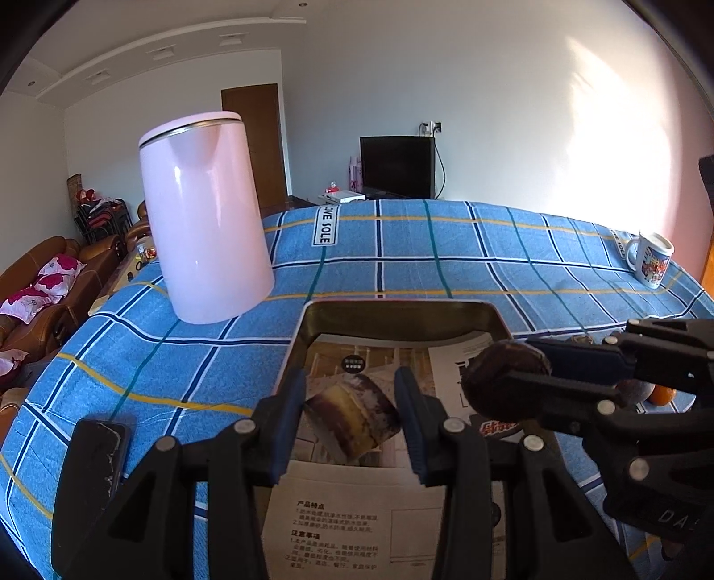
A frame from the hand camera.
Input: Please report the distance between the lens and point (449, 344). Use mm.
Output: 220 millimetres.
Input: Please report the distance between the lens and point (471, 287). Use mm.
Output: 301 millimetres.
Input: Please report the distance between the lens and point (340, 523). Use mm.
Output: 111 millimetres.
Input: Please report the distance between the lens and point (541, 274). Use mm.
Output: 323 millimetres.
